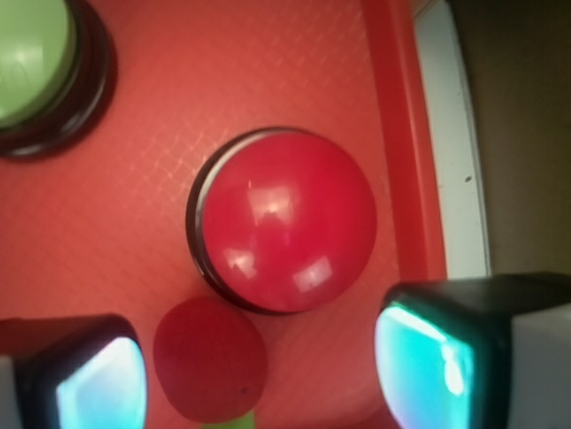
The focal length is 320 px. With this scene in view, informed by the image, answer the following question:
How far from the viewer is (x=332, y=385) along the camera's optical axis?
0.541ft

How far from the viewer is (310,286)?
12.3 cm

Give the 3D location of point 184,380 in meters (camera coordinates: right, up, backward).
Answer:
(-0.037, -0.062, -0.113)

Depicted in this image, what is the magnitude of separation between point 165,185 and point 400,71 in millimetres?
125

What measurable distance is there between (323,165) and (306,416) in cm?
13.1

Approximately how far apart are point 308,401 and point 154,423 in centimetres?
7.9

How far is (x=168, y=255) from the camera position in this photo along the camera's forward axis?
15.0 cm

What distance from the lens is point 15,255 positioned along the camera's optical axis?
137 millimetres

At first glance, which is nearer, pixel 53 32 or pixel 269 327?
pixel 53 32

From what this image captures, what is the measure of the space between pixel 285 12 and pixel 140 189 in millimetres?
116

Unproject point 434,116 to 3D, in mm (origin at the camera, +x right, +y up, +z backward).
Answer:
(83, 55, -179)

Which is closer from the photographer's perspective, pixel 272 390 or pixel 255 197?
pixel 255 197

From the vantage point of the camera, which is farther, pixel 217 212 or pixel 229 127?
pixel 229 127

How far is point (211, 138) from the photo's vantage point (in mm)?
154

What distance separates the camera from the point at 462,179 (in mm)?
183

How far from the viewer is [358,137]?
0.166m

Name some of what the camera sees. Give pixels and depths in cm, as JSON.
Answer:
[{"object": "red button", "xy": [285, 218], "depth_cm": 11.8}]

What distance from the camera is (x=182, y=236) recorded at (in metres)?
0.151
